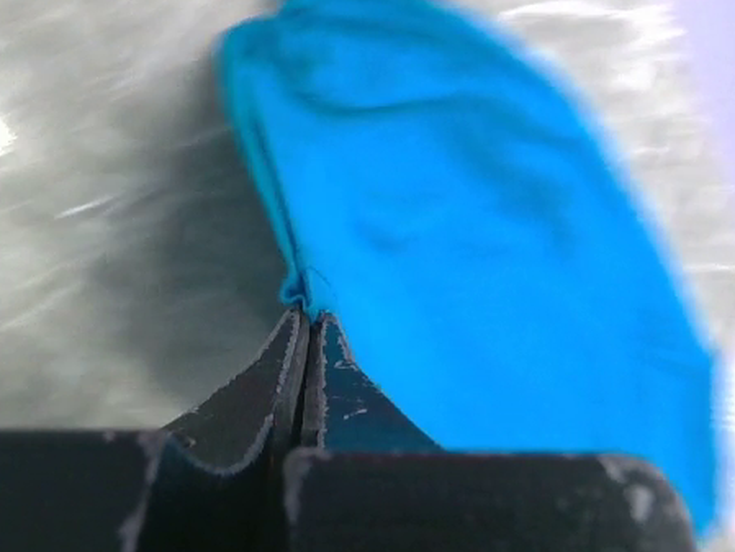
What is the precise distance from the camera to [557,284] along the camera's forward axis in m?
0.433

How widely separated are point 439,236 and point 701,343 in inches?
11.64

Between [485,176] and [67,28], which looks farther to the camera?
[485,176]

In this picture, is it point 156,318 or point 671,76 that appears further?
point 671,76

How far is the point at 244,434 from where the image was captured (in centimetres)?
7.8

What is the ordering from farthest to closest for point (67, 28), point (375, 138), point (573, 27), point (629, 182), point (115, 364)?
point (629, 182), point (573, 27), point (375, 138), point (115, 364), point (67, 28)

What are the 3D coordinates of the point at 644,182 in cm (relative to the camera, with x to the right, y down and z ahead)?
(22.8, -7.7, 53.3)

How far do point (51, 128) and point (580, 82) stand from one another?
14.30 inches

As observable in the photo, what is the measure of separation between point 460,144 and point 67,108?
21.2 centimetres

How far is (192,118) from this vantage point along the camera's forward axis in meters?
0.285

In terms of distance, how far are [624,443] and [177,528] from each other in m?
0.487

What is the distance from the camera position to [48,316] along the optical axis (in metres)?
0.257

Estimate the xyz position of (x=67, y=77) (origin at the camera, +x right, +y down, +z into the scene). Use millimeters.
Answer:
(-121, -80, 250)

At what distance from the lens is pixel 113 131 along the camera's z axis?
264 millimetres

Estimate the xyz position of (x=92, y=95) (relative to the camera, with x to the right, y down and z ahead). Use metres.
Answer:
(-0.114, -0.075, 0.257)

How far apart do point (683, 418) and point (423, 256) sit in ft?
0.978

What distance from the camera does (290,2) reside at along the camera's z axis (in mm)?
303

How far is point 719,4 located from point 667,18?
0.038 meters

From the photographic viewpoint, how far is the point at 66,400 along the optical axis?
26.6cm

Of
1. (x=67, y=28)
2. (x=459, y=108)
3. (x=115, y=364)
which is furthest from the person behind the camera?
(x=459, y=108)

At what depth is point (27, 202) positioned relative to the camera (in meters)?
0.247

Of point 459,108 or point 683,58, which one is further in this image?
point 683,58

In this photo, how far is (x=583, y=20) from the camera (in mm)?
459
